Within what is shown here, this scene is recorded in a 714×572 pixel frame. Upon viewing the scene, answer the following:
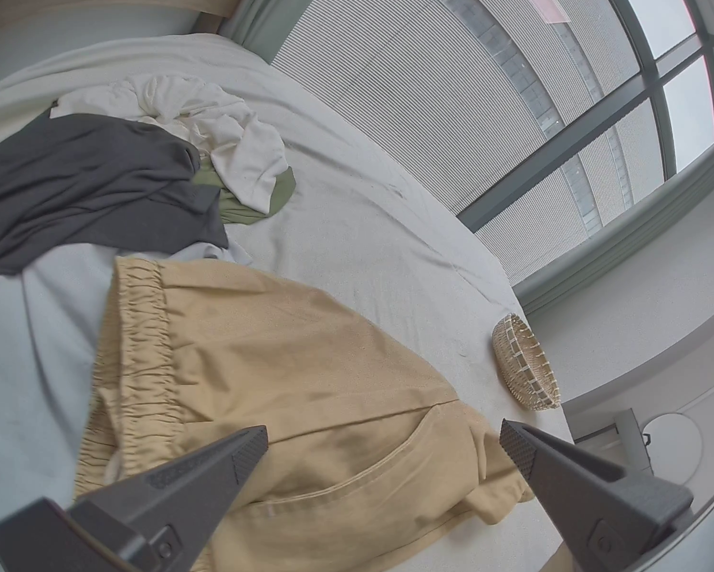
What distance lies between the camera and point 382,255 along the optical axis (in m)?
0.446

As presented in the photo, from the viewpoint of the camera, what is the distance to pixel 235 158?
281mm

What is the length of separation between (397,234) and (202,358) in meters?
0.480

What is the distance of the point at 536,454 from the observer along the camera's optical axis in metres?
0.058

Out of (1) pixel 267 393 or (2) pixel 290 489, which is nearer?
(2) pixel 290 489

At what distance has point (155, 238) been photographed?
17.1cm

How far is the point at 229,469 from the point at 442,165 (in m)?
1.464

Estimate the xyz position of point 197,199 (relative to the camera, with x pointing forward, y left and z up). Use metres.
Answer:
(0.212, 0.154, 0.084)

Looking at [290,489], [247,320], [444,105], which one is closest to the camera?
[290,489]

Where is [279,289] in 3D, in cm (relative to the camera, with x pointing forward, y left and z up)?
(21.2, 6.8, -0.2)

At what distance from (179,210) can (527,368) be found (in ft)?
2.004

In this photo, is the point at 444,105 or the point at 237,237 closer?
the point at 237,237

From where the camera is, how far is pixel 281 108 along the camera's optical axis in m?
0.556

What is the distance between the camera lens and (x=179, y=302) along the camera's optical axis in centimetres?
14.3

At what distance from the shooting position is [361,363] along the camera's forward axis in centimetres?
19.8

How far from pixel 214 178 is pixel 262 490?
1.000ft

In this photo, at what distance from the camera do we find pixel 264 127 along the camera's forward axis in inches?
13.14

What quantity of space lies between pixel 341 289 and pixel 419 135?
1.162 metres

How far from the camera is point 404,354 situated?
0.744 feet

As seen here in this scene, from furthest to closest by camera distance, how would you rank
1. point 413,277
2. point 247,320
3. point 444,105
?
point 444,105 → point 413,277 → point 247,320

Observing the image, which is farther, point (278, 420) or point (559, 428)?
point (559, 428)

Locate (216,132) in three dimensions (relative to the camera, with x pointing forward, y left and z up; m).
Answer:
(0.263, 0.179, 0.194)

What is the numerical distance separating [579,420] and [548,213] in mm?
1819
